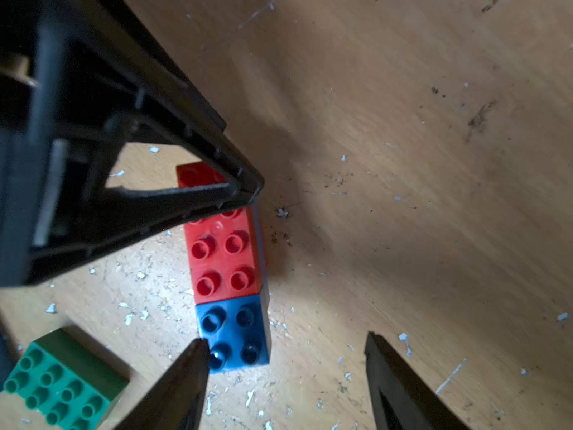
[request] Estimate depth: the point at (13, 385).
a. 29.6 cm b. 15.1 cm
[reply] b.
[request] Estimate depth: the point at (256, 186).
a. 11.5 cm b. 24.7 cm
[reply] a.
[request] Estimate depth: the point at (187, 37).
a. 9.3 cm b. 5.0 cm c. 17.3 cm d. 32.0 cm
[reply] c.
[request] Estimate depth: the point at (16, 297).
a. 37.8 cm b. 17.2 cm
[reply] b.
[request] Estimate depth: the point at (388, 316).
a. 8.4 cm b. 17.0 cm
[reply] b.
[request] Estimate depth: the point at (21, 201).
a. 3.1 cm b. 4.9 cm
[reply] b.
